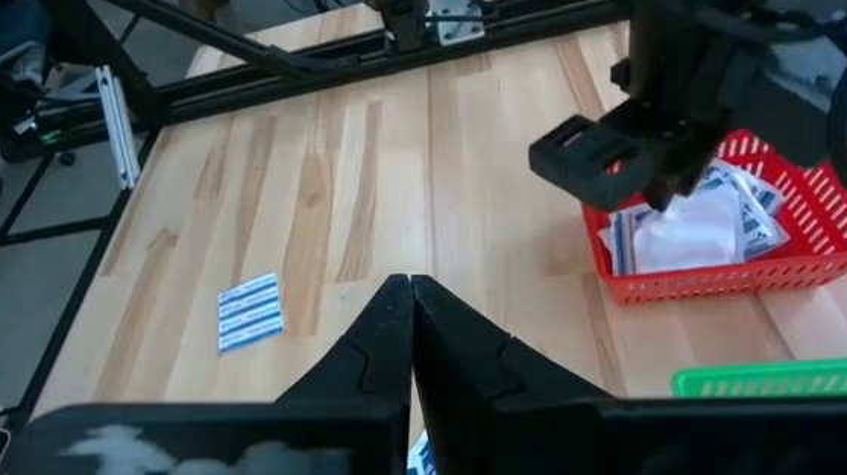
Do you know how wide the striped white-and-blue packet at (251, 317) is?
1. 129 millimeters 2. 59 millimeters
2
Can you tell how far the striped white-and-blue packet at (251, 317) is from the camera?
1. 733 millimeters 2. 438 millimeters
2
